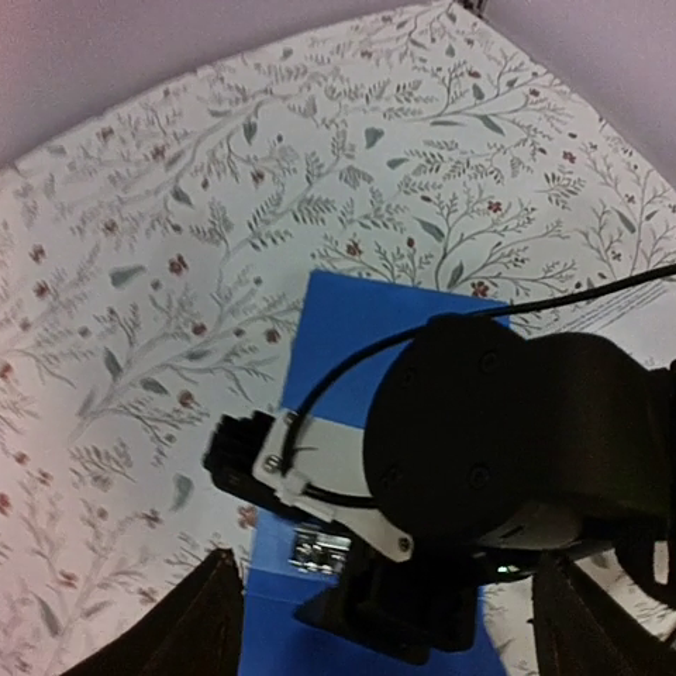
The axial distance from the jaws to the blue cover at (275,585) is 4.7 inches.
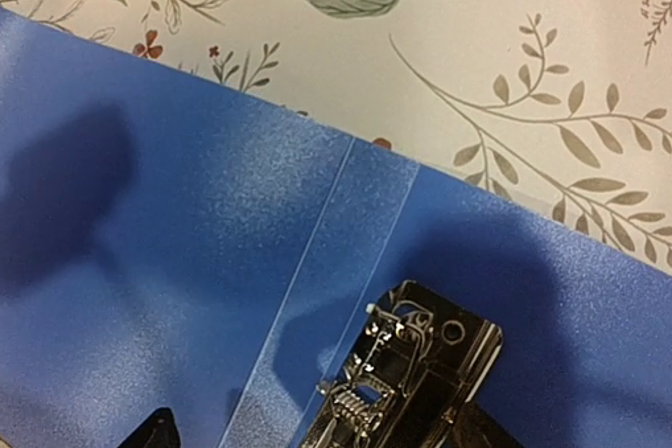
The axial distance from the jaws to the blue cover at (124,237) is 2.5 inches.
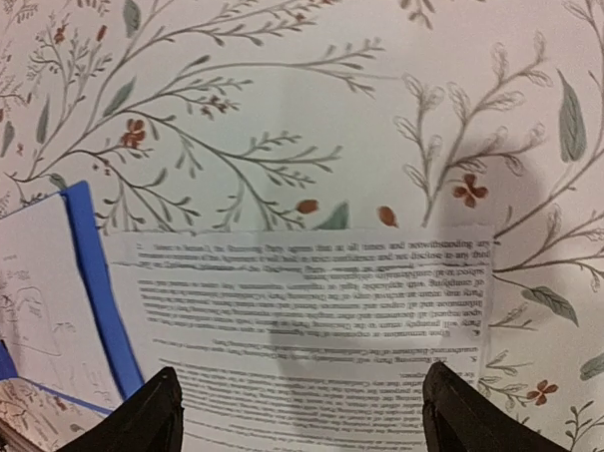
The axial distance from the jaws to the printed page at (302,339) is 1.7 inches.
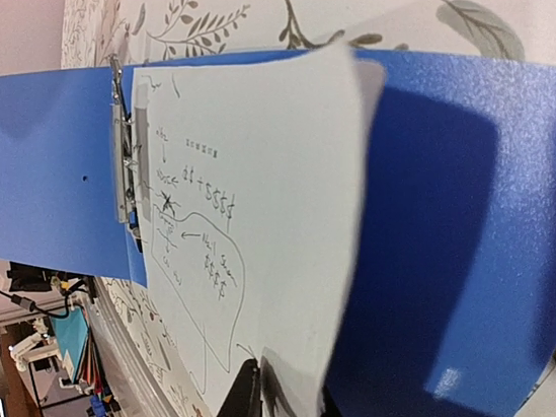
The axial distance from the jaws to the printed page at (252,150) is 1.6 inches.
